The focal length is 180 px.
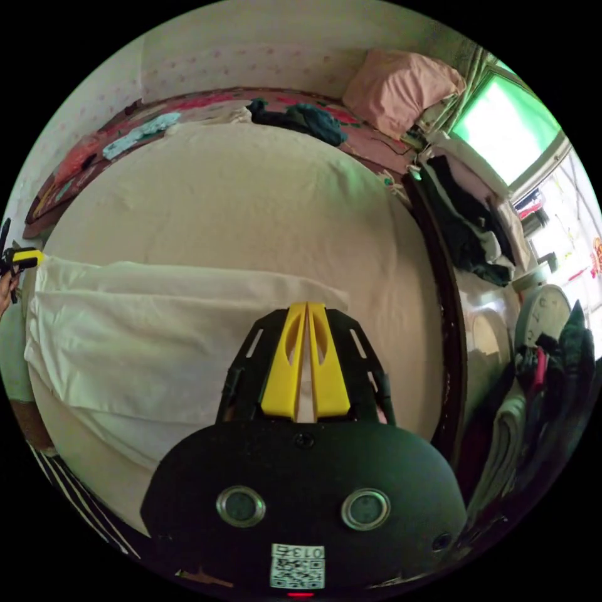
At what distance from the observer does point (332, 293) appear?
0.216 m

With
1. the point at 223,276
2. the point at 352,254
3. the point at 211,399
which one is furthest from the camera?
the point at 352,254

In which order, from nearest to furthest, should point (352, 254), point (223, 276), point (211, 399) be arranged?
1. point (211, 399)
2. point (223, 276)
3. point (352, 254)

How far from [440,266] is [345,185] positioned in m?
0.233

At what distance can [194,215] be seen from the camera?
0.695 ft

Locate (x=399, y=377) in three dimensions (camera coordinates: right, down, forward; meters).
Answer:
(0.131, 0.095, 0.207)

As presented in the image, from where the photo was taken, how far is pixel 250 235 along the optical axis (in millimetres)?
219

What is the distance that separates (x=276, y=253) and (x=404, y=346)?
8.52 inches

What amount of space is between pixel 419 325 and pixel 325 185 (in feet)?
0.955

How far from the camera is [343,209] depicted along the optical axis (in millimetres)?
268

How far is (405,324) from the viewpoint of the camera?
0.756 ft

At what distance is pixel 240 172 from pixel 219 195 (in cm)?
7.5

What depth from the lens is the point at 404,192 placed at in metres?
0.438

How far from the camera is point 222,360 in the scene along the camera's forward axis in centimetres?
16.6

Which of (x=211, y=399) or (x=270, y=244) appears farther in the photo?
(x=270, y=244)

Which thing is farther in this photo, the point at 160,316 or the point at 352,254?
the point at 352,254

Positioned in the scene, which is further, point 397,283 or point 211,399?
point 397,283

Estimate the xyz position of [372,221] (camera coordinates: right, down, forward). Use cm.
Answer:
(12.3, -14.9, 27.4)

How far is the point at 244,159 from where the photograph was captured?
0.267 m

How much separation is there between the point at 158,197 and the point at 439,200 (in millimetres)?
511

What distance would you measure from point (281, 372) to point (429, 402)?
0.272 m

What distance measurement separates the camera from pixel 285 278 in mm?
209

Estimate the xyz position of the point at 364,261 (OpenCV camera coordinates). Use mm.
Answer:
(90, -67, 244)
